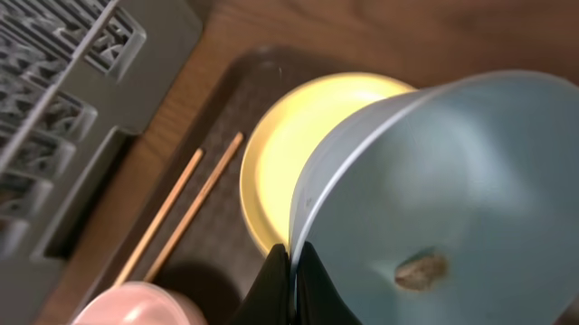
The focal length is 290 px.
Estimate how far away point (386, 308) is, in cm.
14.0
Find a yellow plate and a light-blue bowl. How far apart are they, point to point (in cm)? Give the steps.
Yellow plate: at (304, 116), depth ~ 28.3 cm
Light-blue bowl: at (441, 174), depth ~ 13.4 cm
Difference in the image plane ~ 7.3 cm
Depth difference = 28.3 - 13.4 = 14.9 cm
Straight-line distance = sqrt(difference in the image plane**2 + depth difference**2) = sqrt(7.3**2 + 14.9**2) = 16.6 cm
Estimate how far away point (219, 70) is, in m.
0.343
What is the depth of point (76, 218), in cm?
30.4
